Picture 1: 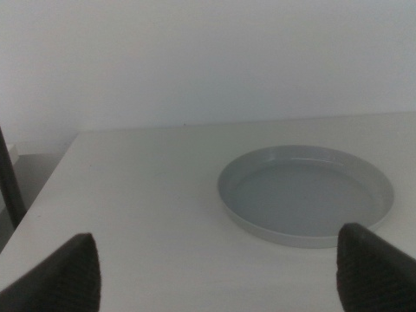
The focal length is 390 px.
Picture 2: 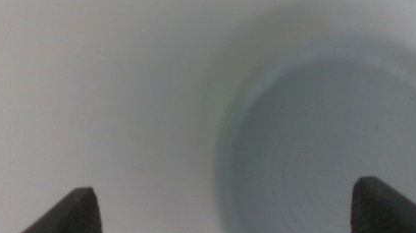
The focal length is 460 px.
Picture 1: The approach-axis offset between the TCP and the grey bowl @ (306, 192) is 11.8 inches.
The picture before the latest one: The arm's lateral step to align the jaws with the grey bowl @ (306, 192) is 4.2 inches to the right.
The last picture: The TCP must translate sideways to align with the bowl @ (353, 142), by 3.6 inches to the right.
